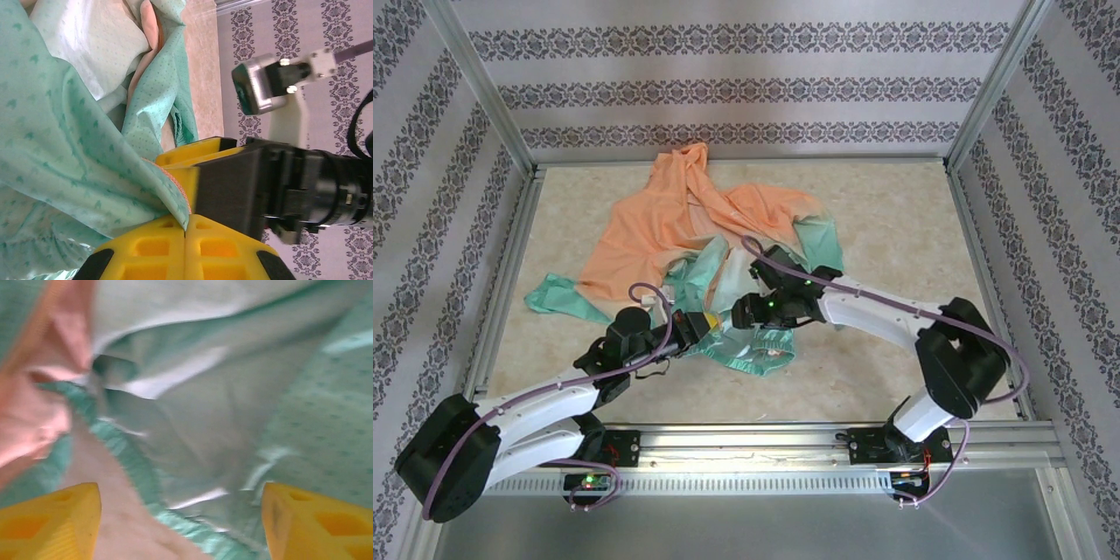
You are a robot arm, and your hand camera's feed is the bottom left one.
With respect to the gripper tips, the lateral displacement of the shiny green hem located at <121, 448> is 4.1 centimetres left.
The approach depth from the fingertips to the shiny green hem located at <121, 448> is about 9.2 centimetres.
